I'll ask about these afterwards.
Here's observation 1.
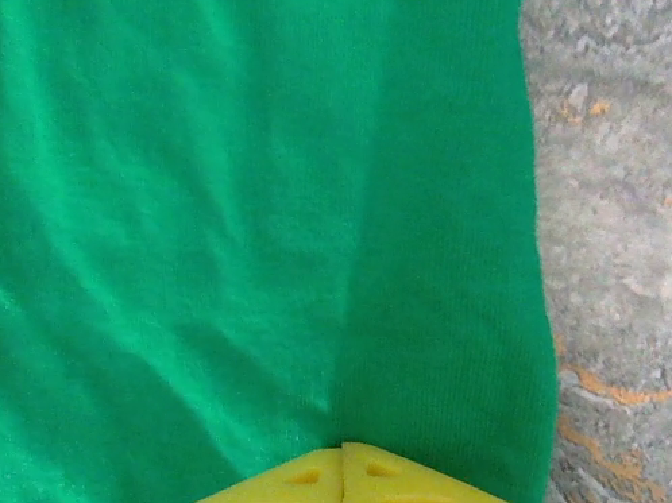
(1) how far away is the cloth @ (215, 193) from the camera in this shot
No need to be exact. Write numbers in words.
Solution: Ten centimetres
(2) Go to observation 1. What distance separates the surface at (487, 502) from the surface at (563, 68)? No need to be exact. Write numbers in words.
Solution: Seven centimetres
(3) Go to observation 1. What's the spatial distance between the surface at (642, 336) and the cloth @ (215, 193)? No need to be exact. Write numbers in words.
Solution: Eight centimetres
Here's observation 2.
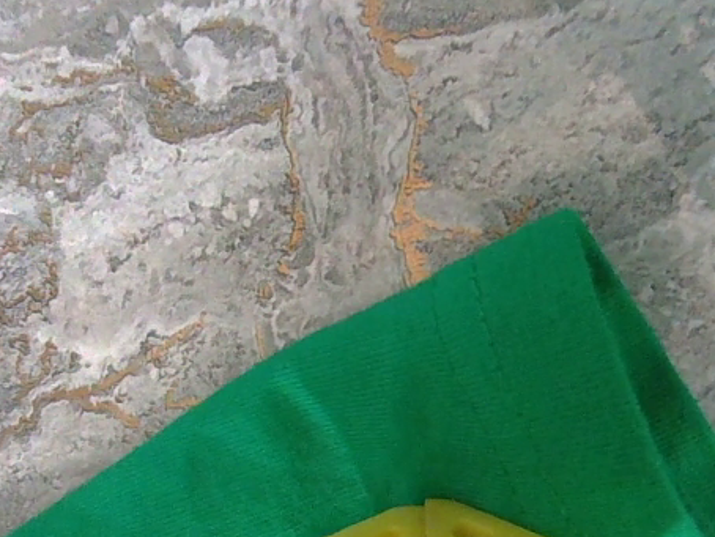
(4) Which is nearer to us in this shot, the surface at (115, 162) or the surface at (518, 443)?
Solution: The surface at (518, 443)
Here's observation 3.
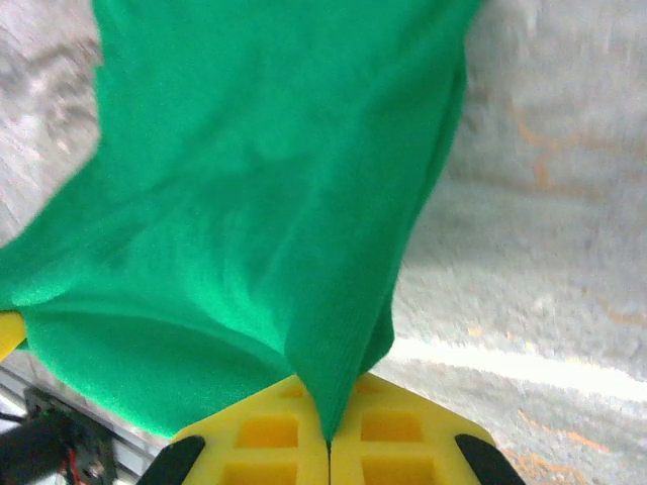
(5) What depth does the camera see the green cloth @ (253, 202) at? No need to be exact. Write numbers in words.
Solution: Twenty centimetres
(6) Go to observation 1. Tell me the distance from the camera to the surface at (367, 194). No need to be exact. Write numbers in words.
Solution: Nine centimetres
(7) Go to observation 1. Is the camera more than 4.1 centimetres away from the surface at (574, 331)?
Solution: Yes
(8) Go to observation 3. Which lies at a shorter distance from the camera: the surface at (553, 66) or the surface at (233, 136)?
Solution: The surface at (553, 66)
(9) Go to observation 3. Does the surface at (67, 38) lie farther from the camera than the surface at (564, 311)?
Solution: Yes
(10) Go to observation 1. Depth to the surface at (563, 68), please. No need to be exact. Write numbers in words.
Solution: Eight centimetres
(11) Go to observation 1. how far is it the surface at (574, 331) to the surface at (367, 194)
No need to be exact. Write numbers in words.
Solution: Four centimetres
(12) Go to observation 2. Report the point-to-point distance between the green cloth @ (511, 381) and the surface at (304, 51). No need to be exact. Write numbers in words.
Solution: Six centimetres
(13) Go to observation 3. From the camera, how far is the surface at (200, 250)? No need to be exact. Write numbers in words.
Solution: Twenty centimetres
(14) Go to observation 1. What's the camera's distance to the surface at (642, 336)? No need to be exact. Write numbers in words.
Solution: Eight centimetres
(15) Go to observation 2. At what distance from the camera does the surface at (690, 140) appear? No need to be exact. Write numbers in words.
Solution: Eight centimetres
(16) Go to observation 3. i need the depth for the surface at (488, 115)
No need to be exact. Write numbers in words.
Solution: Fourteen centimetres
